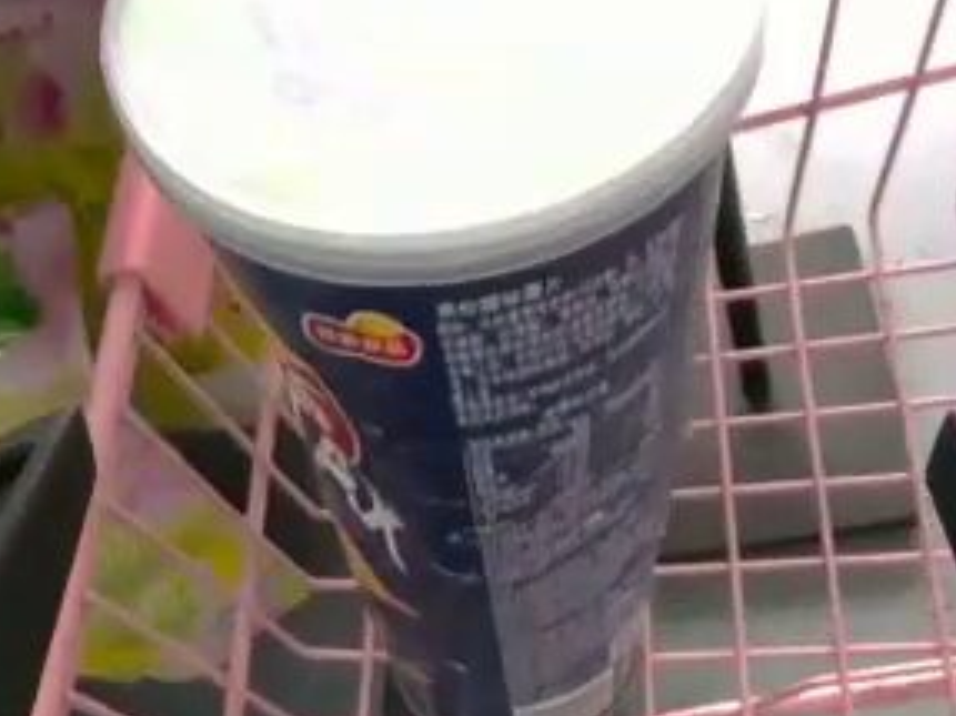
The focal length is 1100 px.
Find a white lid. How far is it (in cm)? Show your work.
Position in the image: (431, 64)
Endpoints: (111, 83), (751, 83)
Apparent size = 751 - 111 = 640 px
Real size ≈ 6.2 cm
Distance from the camera = focal length · real size / apparent size = 1100 · 6.2 / 640 = 10.7 cm
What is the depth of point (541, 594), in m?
0.18
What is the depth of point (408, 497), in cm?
15.0
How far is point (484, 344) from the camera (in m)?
0.11
